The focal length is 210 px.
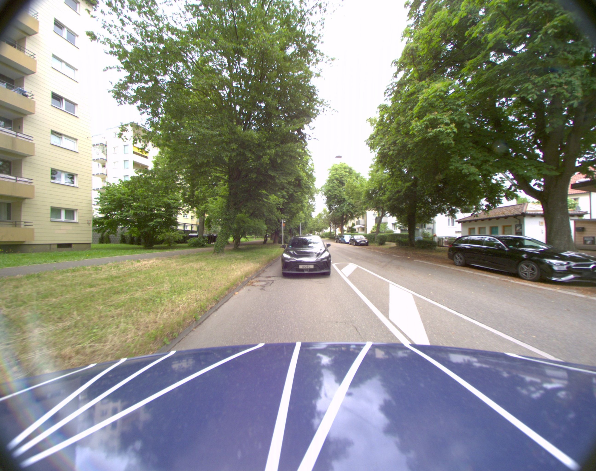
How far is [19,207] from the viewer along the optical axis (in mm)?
13045

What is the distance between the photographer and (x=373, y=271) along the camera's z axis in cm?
910

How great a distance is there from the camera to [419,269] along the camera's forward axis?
9.39m

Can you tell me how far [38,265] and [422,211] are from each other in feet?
86.4

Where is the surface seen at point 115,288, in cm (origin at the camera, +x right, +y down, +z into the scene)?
(-462, 127, 528)

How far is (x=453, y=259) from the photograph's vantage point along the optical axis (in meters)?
9.66

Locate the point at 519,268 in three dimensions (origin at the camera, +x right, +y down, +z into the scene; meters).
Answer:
(7.08, 0.98, 6.72)

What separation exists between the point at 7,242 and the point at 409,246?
90.4 ft

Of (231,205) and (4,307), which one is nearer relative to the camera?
(4,307)

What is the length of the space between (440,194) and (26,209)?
29068mm

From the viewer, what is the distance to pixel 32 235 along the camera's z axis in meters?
12.9

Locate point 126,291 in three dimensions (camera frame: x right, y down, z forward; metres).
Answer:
(-4.08, 1.27, 4.93)

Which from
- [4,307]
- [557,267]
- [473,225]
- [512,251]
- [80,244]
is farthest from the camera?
[473,225]

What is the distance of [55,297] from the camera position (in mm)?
4334

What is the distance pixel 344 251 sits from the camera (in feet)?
62.1

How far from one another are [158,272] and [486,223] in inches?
1012

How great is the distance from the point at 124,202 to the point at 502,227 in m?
31.0

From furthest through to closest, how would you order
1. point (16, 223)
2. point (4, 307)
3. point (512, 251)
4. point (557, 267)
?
1. point (16, 223)
2. point (512, 251)
3. point (557, 267)
4. point (4, 307)

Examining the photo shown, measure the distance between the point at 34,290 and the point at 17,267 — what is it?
18.7ft

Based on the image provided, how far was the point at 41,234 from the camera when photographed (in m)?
13.7

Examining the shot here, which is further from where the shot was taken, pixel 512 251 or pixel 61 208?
pixel 61 208

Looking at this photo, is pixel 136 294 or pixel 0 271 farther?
pixel 0 271

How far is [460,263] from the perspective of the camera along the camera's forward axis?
9.18 m
